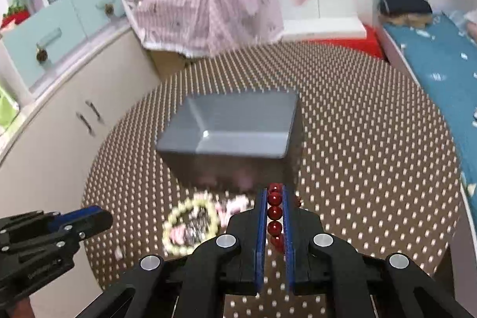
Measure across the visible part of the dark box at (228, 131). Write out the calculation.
True span ≈ 11.6 cm
Endpoints: (227, 93), (231, 191)
Apparent span = √((231 - 227)² + (191 - 93)²) = 98 px
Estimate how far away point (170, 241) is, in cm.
22.4
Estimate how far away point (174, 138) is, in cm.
27.1
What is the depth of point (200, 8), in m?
0.85
